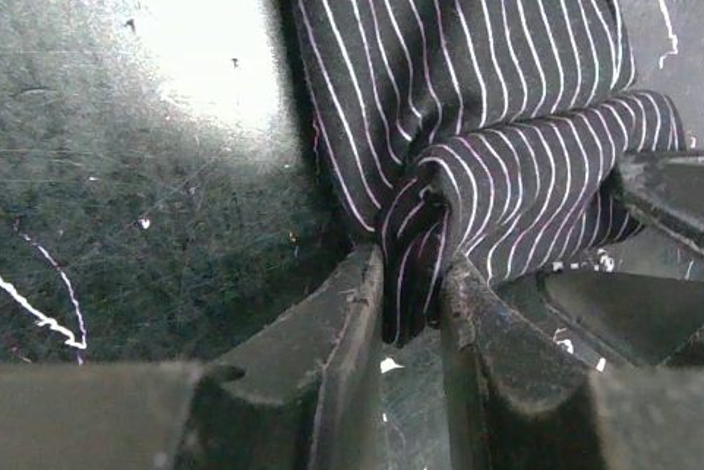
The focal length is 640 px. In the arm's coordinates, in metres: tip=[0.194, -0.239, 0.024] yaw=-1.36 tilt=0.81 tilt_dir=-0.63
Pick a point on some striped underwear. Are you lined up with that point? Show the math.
Striped underwear: at (455, 0)
Where the gripper would land if it went straight down: (378, 237)
Offset right in the picture ≈ 0.018 m
Offset up in the picture ≈ 0.057 m
Picture right, in the arm's axes = (cos(yaw), sin(yaw)) = (cos(-1.36), sin(-1.36)) = (0.209, -0.978)
Picture up, in the arm's axes = (-sin(yaw), cos(yaw)) = (0.978, 0.209)
Move = offset right × picture right + offset up × picture up = 0.018 × (0.209, -0.978) + 0.057 × (0.978, 0.209) = (0.060, -0.006) m
Goal = tip + move = (0.194, -0.239) + (0.060, -0.006) = (0.254, -0.245) m
Length of the move = √(0.060² + (-0.006)²) = 0.060 m
Lined up (within 0.02 m)? 0.060 ≥ 0.02, so no
